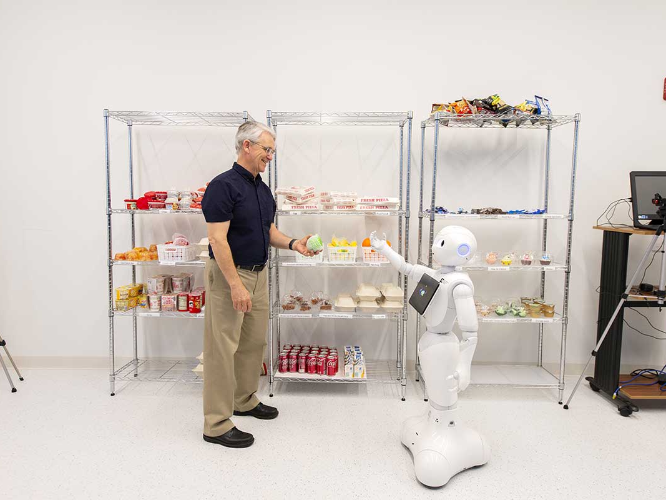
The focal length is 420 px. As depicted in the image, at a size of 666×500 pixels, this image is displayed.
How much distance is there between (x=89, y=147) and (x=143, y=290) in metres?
1.36

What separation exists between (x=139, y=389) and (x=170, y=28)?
10.1 ft

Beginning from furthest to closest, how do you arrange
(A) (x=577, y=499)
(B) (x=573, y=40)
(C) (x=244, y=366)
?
(B) (x=573, y=40) > (C) (x=244, y=366) > (A) (x=577, y=499)

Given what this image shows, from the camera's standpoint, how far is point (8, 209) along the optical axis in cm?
373

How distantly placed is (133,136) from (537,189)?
3.60m

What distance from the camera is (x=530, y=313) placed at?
338cm

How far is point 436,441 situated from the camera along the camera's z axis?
7.76 ft

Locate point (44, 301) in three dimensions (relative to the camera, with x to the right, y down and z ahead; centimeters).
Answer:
(-266, 47, 382)

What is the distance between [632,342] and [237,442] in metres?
3.49

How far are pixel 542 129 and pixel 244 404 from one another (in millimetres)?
3330

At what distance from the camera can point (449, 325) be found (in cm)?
238

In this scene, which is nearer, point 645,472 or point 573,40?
point 645,472

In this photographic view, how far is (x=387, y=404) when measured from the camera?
3.23 metres

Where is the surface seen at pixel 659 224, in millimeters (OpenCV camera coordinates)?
(2409, -191, 3131)

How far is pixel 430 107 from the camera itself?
3.61 metres

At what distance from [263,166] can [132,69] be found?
190cm

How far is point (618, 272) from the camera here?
317 centimetres

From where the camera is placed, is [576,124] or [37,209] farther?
[37,209]

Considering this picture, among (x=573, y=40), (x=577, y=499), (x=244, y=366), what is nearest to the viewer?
(x=577, y=499)

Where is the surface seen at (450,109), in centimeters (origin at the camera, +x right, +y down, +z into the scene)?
(89, -105, 317)

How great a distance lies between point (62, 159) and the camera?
12.1ft

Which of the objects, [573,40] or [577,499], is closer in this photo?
[577,499]

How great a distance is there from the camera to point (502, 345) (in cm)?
385
